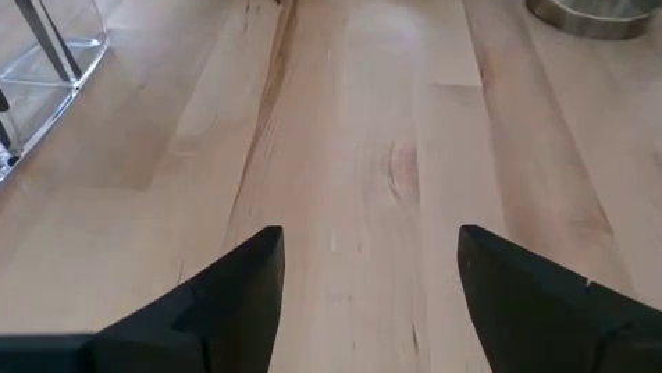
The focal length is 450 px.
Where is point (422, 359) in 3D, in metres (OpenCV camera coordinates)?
(0.035, 0.066, 0.175)

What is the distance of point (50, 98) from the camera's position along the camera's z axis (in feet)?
0.87

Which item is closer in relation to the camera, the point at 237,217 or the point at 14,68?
the point at 237,217

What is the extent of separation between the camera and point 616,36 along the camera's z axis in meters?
0.33

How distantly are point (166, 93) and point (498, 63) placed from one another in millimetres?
221

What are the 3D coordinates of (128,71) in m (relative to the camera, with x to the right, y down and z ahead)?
(-0.134, -0.076, 0.296)

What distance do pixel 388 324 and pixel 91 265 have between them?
0.434 ft

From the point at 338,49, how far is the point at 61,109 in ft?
0.59

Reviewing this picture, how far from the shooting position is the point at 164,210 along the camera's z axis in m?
0.22

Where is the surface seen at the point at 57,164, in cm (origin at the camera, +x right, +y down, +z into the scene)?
(-14.6, -1.2, 24.0)

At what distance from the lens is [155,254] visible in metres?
0.20

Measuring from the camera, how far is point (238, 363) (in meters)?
0.07

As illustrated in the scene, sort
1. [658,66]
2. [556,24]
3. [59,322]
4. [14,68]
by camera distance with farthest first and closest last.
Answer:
[556,24] → [658,66] → [14,68] → [59,322]

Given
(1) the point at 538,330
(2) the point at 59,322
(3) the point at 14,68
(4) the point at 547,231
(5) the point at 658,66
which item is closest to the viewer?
(1) the point at 538,330

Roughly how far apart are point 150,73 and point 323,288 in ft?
0.64

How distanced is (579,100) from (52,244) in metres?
0.30

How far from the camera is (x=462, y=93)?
28.3 centimetres

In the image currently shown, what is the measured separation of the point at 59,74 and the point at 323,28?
179 mm

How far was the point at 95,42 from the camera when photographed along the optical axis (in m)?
0.31

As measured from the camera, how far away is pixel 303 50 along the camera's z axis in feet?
1.03

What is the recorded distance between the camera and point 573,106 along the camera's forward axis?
0.28 meters

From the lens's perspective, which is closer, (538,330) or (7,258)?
(538,330)

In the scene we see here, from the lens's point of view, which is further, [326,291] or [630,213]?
[630,213]
